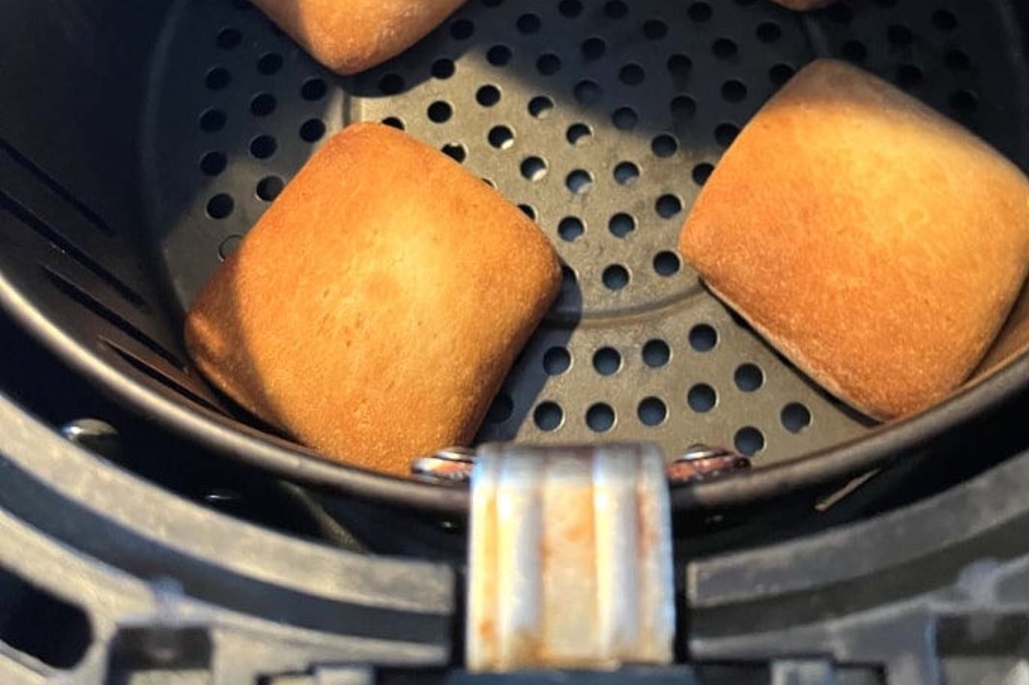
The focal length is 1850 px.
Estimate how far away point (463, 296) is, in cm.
38.3
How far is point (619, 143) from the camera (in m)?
0.430
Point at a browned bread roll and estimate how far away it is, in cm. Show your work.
Pixel: (374, 302)
Opposite edges: (223, 392), (520, 215)
Apparent span = √((520 − 223)² + (392 − 215)²) = 346 px
Real span ≈ 7.1 cm
Distance from the camera = focal length × real span ÷ apparent span = 1850 × 7.1 ÷ 346 = 38.0 cm
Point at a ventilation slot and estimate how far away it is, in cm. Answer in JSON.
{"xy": [989, 655], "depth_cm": 26.8}
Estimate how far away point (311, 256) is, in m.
0.386
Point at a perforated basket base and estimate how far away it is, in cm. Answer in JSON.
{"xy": [585, 108], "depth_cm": 43.5}
